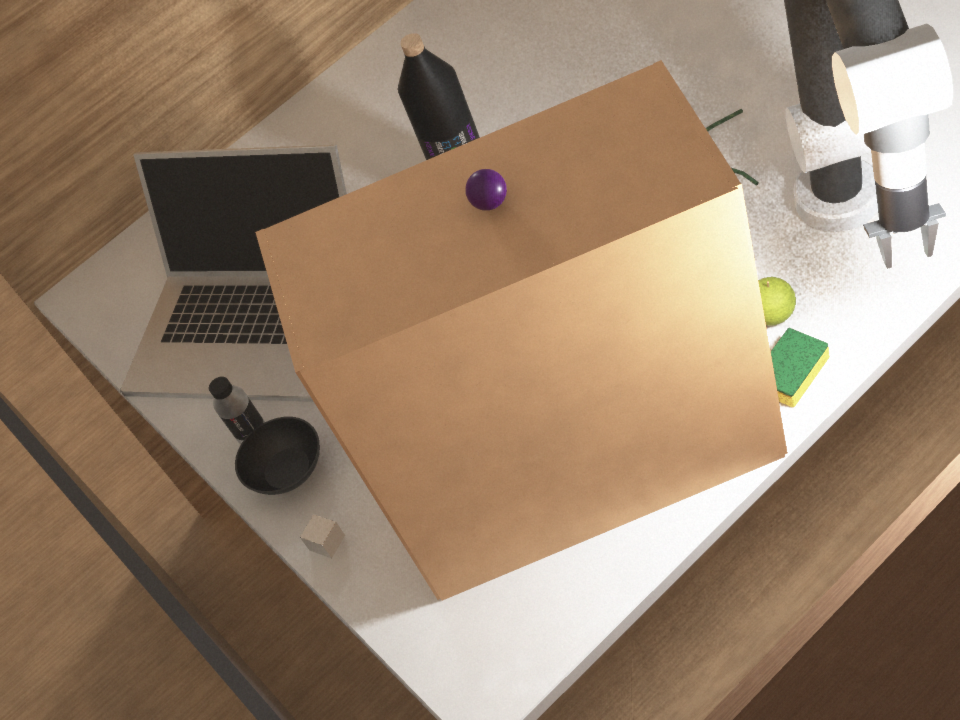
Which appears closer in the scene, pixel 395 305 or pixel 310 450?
pixel 395 305

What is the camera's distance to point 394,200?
4.931 feet

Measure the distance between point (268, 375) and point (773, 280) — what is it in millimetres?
740

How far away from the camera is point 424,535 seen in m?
1.658

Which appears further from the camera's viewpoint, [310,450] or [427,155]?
[427,155]

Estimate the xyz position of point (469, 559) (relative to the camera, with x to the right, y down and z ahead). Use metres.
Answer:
(-0.013, 0.245, 1.723)

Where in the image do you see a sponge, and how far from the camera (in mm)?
(797, 364), 1805 mm

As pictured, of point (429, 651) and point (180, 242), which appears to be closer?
point (429, 651)

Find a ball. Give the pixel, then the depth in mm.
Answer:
(486, 189), 1424 mm

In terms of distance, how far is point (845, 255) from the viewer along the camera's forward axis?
1928 mm

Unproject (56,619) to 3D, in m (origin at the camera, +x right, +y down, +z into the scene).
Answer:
(-0.844, 0.517, 2.797)

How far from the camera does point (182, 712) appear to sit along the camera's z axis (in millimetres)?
2594

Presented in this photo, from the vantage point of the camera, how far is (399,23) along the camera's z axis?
8.184 feet

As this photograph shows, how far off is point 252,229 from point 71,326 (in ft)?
1.166

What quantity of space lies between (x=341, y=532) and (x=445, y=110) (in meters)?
0.619

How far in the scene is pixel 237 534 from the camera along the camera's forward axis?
280.4 cm

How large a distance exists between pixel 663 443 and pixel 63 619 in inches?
62.77

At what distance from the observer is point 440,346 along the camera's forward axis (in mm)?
1424

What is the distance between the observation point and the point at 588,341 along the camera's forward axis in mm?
1487
